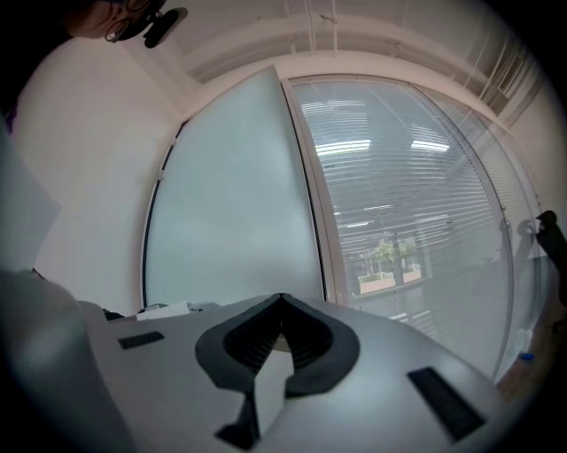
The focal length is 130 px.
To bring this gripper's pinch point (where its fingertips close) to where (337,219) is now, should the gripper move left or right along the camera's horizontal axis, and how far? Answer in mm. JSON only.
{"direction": "right", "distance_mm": 174}

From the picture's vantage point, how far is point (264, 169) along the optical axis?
519 mm

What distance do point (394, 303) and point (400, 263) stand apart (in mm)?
124

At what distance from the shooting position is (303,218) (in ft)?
1.443

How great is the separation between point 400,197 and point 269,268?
512mm

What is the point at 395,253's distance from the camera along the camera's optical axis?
338 mm

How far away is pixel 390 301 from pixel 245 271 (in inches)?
18.68

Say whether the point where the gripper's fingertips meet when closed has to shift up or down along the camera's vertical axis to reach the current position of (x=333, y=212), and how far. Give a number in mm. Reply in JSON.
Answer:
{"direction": "up", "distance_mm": 98}

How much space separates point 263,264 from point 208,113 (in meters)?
1.212

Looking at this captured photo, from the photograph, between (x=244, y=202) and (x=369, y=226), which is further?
(x=244, y=202)

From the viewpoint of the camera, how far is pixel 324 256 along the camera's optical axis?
0.363m

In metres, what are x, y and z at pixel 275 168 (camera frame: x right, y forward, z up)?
(-0.027, 0.509, 0.236)

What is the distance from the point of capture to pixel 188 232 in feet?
1.778

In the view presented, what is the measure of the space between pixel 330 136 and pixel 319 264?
1.673ft

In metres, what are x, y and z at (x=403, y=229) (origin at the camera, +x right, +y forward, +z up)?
(0.389, 0.347, -0.007)

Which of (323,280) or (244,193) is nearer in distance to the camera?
(323,280)

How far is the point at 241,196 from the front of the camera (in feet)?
1.684

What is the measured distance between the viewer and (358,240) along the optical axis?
0.372 metres

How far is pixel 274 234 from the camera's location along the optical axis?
0.451 meters

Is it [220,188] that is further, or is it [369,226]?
[220,188]

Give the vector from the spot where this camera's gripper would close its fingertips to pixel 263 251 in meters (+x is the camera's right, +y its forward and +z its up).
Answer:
(-0.058, 0.338, -0.029)

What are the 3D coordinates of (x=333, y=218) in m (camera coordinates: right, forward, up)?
(0.153, 0.390, 0.029)

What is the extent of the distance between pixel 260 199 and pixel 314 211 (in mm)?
205

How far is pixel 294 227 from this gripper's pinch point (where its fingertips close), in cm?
34.1

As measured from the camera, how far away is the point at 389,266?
13.14 inches
